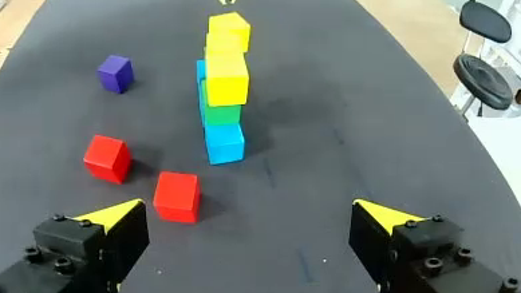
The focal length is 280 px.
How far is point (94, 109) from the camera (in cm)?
28.2
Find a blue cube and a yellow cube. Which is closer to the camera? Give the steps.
Blue cube: pixel (225, 141), depth ≈ 23.9 cm
Yellow cube: pixel (228, 80), depth ≈ 20.6 cm
Comparison: 20.6 < 23.9
Closer to the camera: yellow cube
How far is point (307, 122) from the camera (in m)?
0.299
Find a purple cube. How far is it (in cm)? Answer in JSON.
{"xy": [114, 74], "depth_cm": 28.2}
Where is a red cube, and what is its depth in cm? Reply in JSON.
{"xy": [177, 191], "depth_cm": 19.8}
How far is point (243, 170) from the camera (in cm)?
25.1
